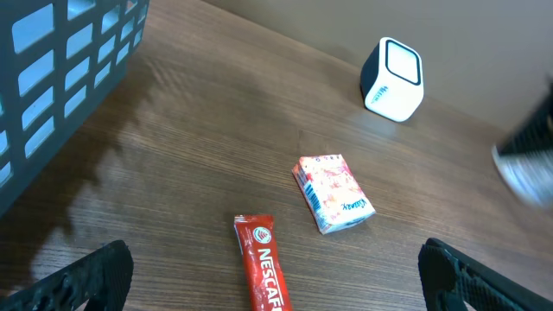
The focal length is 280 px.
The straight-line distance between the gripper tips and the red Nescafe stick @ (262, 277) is 11 centimetres.
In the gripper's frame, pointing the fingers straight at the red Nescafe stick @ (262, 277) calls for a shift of 1 centimetre left and 9 centimetres down.
